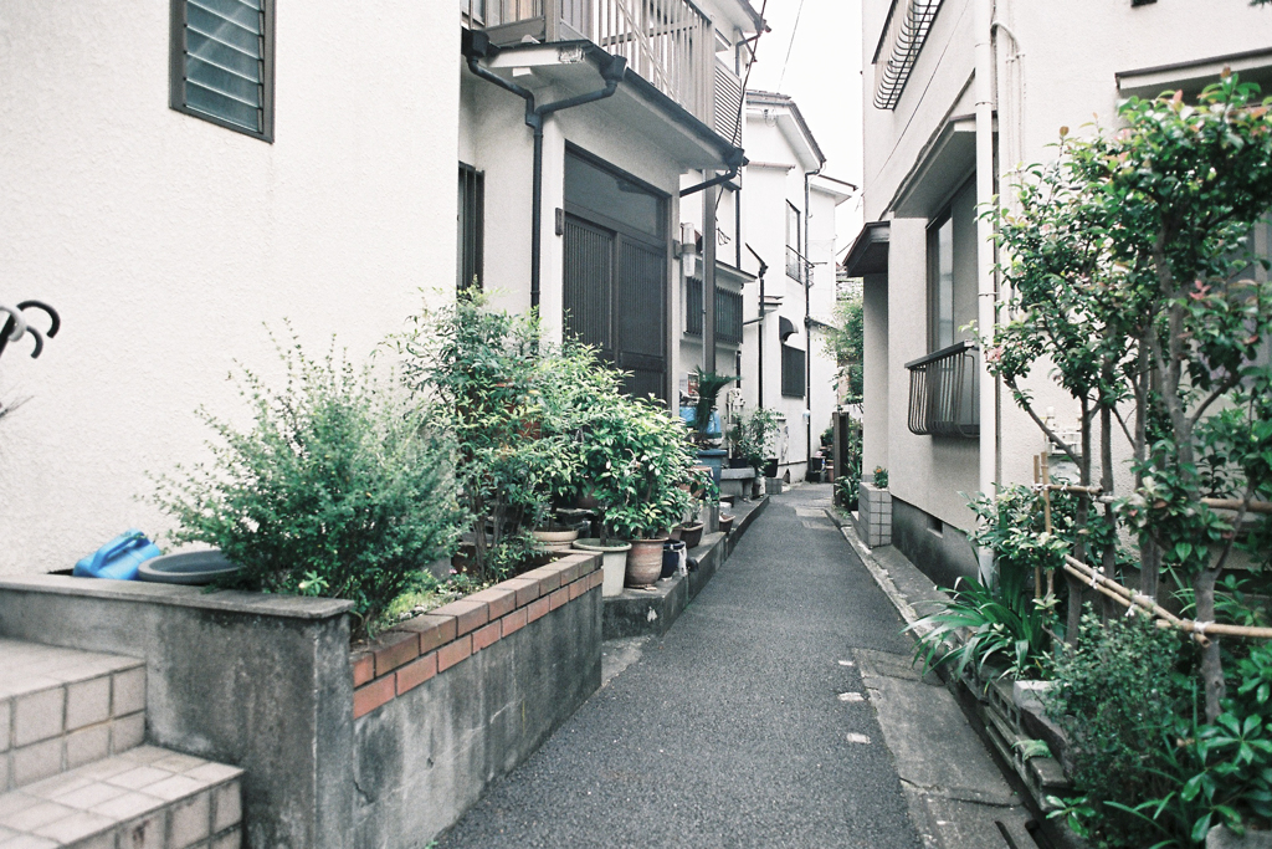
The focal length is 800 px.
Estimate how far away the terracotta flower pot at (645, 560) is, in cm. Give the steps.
Opposite edges: (643, 539), (643, 588)
Actual span ≈ 35.1 cm
Apparent span = 588 − 539 = 49 px
Distance from the camera = focal length × actual span / apparent span = 800 × 35.1 / 49 = 573.1 cm
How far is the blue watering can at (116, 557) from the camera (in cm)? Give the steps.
Opposite edges: (75, 576), (143, 533)
Actual span ≈ 30.2 cm
Apparent span = √((143 − 75)² + (576 − 533)²) = 80 px
Distance from the camera = focal length × actual span / apparent span = 800 × 30.2 / 80 = 302.0 cm
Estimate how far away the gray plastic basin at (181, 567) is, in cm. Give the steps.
Opposite edges: (137, 574), (237, 565)
Actual span ≈ 35.3 cm
Apparent span = √((237 − 137)² + (574 − 565)²) = 100 px
Distance from the camera = focal length × actual span / apparent span = 800 × 35.3 / 100 = 282.4 cm
